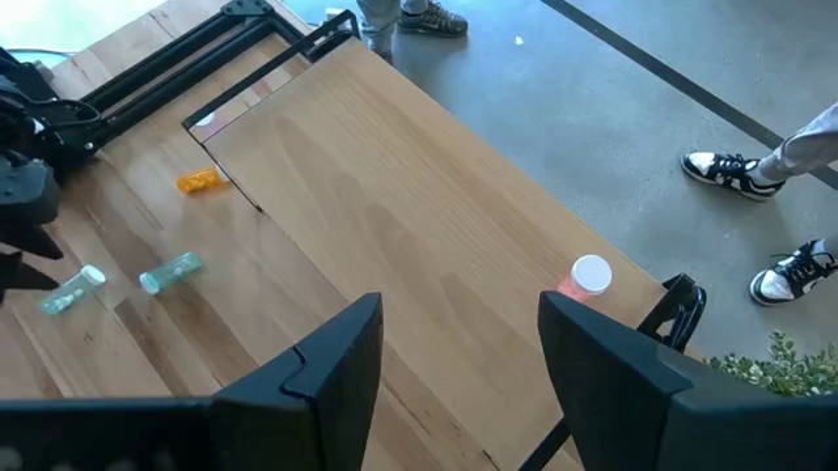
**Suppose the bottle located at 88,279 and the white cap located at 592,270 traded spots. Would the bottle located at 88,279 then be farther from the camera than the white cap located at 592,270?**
no

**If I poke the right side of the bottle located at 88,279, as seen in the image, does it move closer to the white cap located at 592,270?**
no

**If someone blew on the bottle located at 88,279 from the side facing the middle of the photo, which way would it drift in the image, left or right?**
left

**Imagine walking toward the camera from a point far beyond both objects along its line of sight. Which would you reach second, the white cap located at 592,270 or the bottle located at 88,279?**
the white cap

